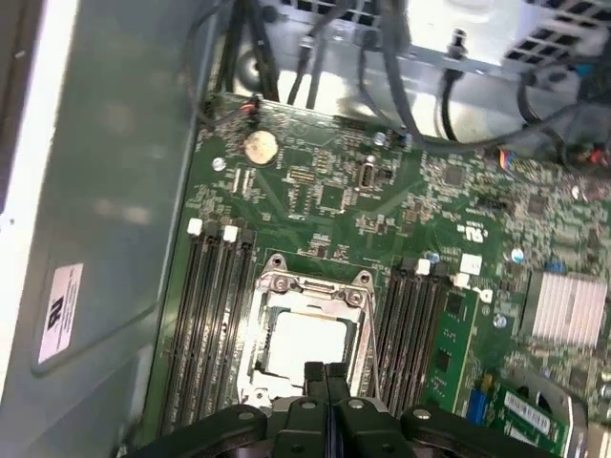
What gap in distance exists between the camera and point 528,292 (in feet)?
0.797

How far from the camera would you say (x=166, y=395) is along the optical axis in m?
0.231

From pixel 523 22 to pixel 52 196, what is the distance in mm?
242

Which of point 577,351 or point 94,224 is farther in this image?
point 577,351

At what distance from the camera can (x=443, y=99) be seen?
0.803 ft

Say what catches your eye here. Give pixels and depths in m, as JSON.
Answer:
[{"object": "green motherboard", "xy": [335, 199], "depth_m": 0.236}, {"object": "cpu cover", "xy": [313, 283], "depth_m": 0.230}]

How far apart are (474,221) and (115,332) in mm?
214

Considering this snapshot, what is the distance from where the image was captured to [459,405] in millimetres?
243

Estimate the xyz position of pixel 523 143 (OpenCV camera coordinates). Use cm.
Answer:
(14.8, -6.0, 25.2)

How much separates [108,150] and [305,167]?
0.408 feet

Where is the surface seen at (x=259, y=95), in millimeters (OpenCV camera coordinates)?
(-29, -89, 246)

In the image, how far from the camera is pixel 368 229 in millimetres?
238

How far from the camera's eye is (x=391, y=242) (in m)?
0.239

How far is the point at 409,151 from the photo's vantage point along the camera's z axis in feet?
0.783

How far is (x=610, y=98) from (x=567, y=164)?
5.3 centimetres

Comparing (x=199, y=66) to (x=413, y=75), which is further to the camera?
(x=413, y=75)

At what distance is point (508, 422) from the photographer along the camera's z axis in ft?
0.686

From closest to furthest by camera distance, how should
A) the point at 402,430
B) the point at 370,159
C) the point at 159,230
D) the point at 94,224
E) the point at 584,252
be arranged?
the point at 402,430 < the point at 94,224 < the point at 159,230 < the point at 370,159 < the point at 584,252
